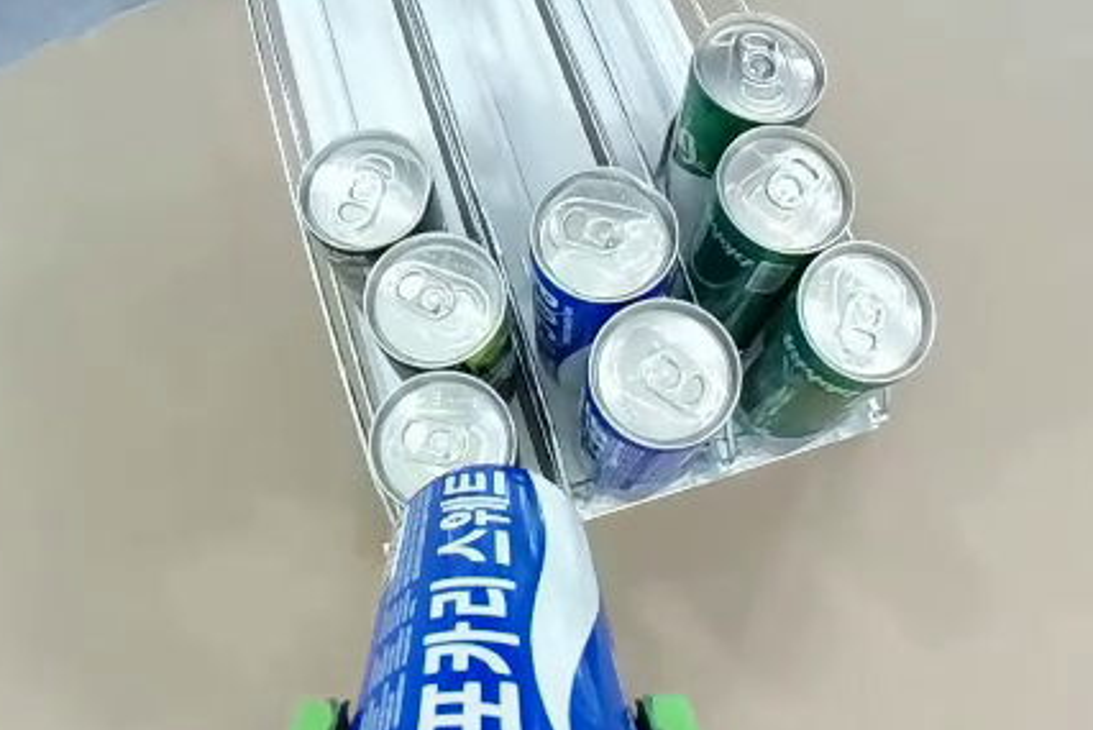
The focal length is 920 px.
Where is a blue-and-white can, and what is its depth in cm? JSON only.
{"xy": [605, 231], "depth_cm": 31.3}
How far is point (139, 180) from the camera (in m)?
0.480
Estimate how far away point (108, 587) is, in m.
0.444
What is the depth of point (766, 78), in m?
0.319
